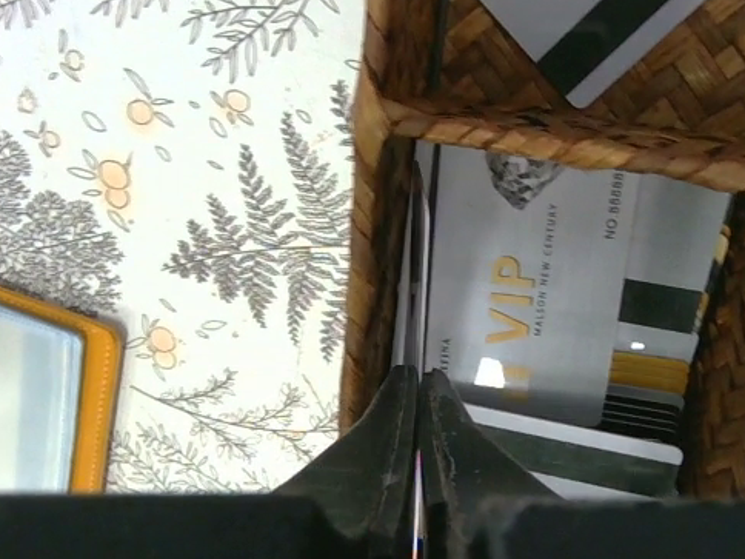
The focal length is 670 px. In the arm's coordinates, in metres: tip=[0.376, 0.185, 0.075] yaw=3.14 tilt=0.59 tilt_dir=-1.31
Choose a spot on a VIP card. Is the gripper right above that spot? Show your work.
VIP card: pixel (519, 308)
Spot straight below the gripper: (449, 312)
Gap right in the image ≈ 0.020 m
Gap up in the image ≈ 0.002 m
Image right, in the arm's axes = (cos(yaw), sin(yaw)) = (cos(3.14), sin(3.14)) = (-1.000, 0.002)
Image up, in the arm's axes = (-sin(yaw), cos(yaw)) = (-0.002, -1.000)
Move = gap right × image right + gap up × image up = 0.020 × (-1.000, 0.002) + 0.002 × (-0.002, -1.000) = (-0.020, -0.002) m
Goal = tip + move = (0.376, 0.185) + (-0.020, -0.002) = (0.356, 0.183) m
Length of the move = √((-0.020)² + (-0.002)²) = 0.02010 m
Lined up (within 0.02 m)? 0.02010 ≥ 0.02, so no
